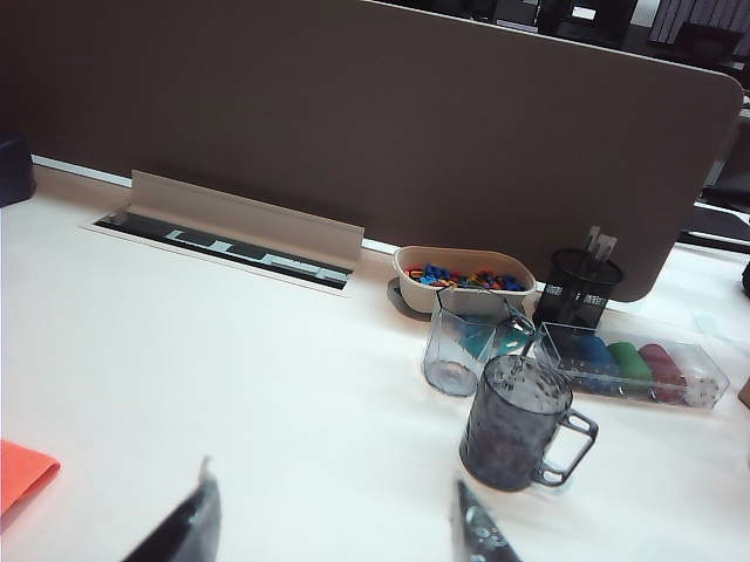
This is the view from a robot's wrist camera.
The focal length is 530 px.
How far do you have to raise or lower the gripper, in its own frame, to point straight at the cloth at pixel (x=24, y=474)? The gripper should go 9.6 in down.
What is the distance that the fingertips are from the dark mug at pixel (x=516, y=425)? Roughly 14.7 in.
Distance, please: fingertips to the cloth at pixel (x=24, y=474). Around 15.8 in to the cloth at pixel (x=24, y=474).
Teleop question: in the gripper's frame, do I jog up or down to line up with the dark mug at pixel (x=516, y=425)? It's down in the gripper's frame.
